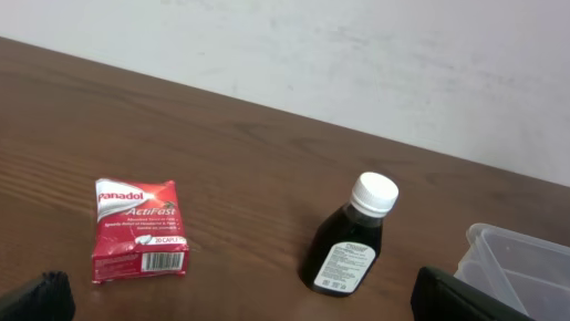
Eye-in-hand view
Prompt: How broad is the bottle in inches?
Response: Probably around 1.8 inches.

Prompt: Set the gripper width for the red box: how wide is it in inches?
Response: Just about 2.5 inches.

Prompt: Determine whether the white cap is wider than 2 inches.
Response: No

